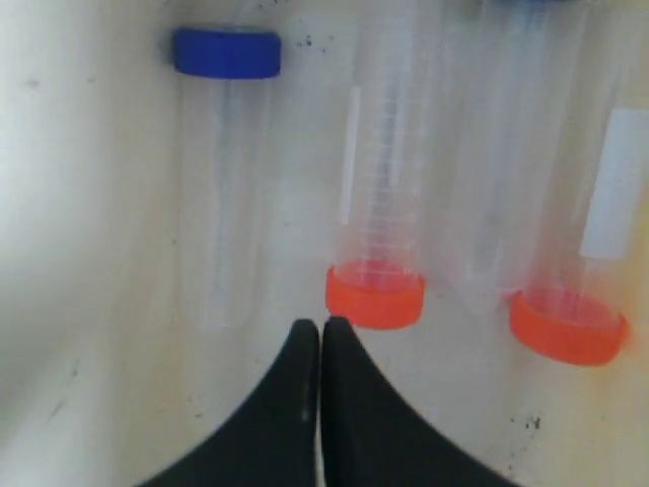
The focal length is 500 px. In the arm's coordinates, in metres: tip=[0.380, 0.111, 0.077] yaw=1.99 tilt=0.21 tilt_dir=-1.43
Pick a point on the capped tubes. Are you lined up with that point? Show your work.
Capped tubes: at (379, 203)
Spot straight below the gripper: (356, 256)
Offset right in the picture: about 0.006 m
Offset up in the picture: about 0.018 m
Picture right, in the arm's axes = (cos(yaw), sin(yaw)) = (cos(1.99), sin(1.99)) = (-0.407, 0.913)
Picture up, in the arm's axes = (-sin(yaw), cos(yaw)) = (-0.913, -0.407)
Move = offset right * picture right + offset up * picture up = 0.006 * (-0.407, 0.913) + 0.018 * (-0.913, -0.407) = (-0.019, -0.002) m
Goal = tip + move = (0.380, 0.111) + (-0.019, -0.002) = (0.361, 0.109) m
Distance to move = sqrt((-0.019)^2 + (-0.002)^2) = 0.019 m
Lined up (within 0.02 m)? 0.019 < 0.02, so yes
